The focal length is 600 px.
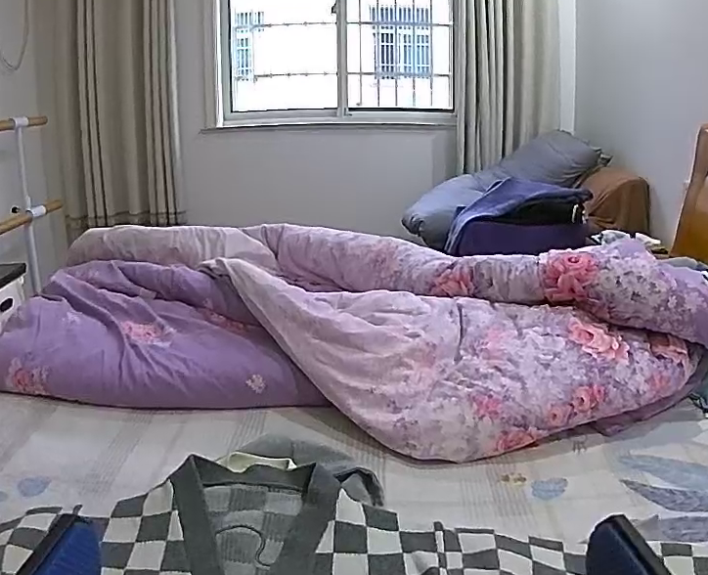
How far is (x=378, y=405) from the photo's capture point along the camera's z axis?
99.1 centimetres

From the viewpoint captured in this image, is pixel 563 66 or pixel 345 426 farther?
pixel 563 66

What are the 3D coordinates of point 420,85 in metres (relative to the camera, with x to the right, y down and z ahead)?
(0.387, -1.171, 3.316)

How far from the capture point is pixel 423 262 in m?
1.354

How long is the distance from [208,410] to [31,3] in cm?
305.7

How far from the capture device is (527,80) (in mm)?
3077

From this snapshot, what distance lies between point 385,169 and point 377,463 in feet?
8.465

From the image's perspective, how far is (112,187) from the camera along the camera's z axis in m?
3.199

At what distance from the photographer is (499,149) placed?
10.396ft

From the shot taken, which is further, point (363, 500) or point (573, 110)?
point (573, 110)

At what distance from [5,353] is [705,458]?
1.375m

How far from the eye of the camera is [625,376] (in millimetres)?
959

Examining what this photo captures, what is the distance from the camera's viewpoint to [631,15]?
2342mm

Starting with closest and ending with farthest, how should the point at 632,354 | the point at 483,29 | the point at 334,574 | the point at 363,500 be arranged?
the point at 334,574 → the point at 363,500 → the point at 632,354 → the point at 483,29

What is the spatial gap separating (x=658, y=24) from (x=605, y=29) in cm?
59.6

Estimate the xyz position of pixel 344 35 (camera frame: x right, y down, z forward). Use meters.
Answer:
(-0.045, -1.454, 3.239)

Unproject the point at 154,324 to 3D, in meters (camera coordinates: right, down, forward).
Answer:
(-0.433, 0.074, 1.249)

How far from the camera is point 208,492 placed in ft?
2.446

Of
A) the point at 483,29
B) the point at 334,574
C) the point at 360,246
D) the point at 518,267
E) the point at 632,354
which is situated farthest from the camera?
the point at 483,29

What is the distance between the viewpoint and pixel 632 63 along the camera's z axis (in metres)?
2.395

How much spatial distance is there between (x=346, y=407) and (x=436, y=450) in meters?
0.174

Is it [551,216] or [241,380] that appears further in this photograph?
[551,216]

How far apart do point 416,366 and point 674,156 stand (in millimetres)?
1699
